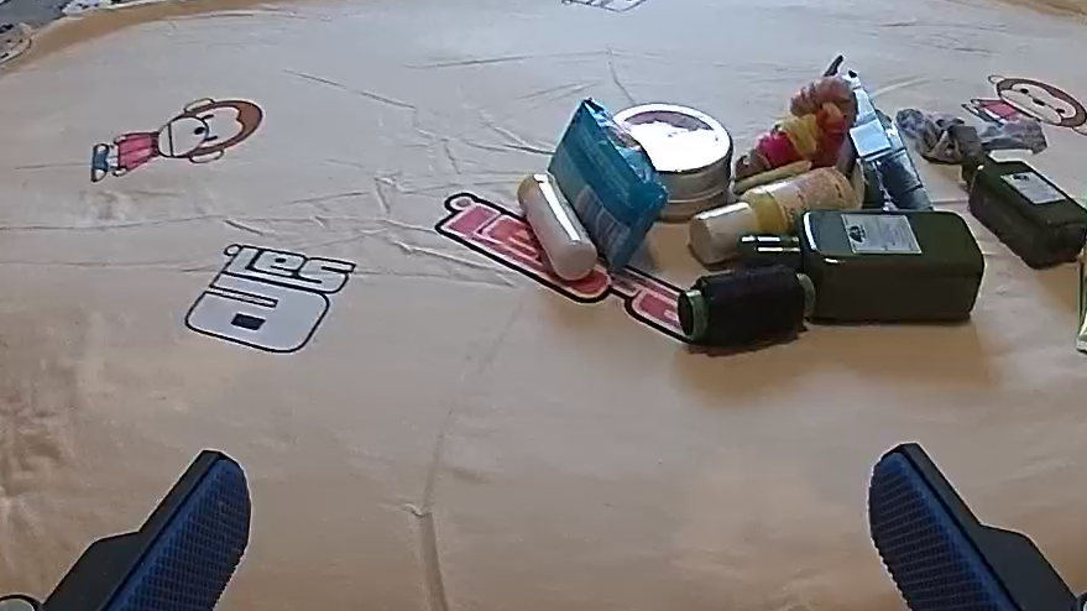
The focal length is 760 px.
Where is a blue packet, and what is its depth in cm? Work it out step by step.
Position in the image: (607, 179)
Edges: (570, 207), (649, 159)
Size in pixels = √((649 − 570)² + (207 − 159)²) = 92 px
True size ≈ 4.2 cm
Distance from the camera = focal length × true size ÷ size in pixels = 760 × 4.2 ÷ 92 = 34.7 cm
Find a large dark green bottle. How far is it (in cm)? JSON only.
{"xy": [892, 264], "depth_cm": 29.1}
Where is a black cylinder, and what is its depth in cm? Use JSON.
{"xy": [745, 303], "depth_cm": 28.6}
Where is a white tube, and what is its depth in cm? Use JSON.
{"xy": [557, 243], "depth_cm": 32.2}
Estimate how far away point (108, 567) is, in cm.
7.3
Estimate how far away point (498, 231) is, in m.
0.351
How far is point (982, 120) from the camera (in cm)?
45.4
